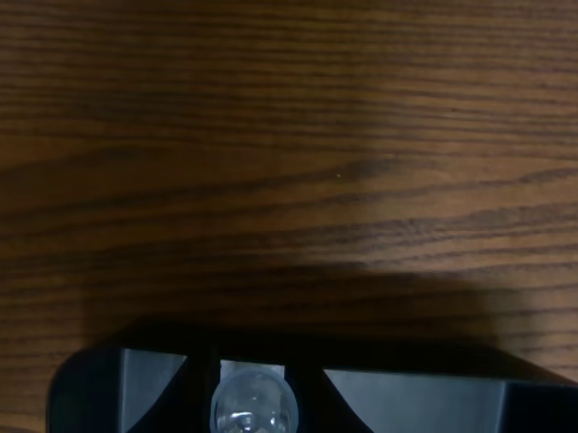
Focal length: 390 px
**Say whether pixel (122, 415) is located less than 7.9 inches from the camera that shot this. Write 1 for yes and 0 for no.**
1

**How far from the camera would you say pixel (143, 254) is (inches)? A rough figure will do.**
approx. 6 inches

**In this picture, how far from the camera is pixel (340, 324) (inches)? A rough figure will do.**
approx. 7 inches

**how far pixel (27, 286) from pixel (340, 324)
Use inches. A rough figure will do.**
approx. 5 inches

**how far away is pixel (107, 172) from the camera in this shot
Use inches. A rough figure will do.**
approx. 6 inches

**Measure how far pixel (334, 138) and pixel (143, 254) are from each other. Use inches. A rough figure will do.**
approx. 4 inches

